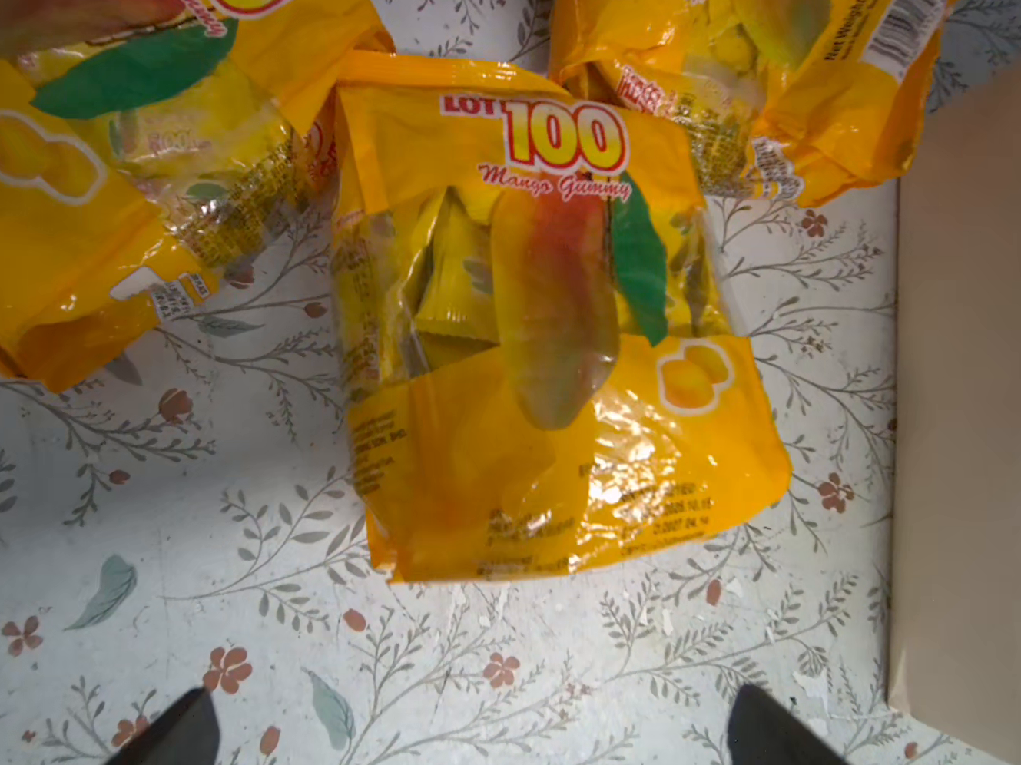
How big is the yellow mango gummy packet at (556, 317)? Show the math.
Actual span ≈ 16.5 cm
Opposite edges: (533, 74), (581, 569)
Span in the image = √((581 - 533)² + (569 - 74)²) = 497 px
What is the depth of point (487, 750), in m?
0.207
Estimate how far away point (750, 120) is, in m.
0.227
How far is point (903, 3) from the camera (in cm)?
22.5
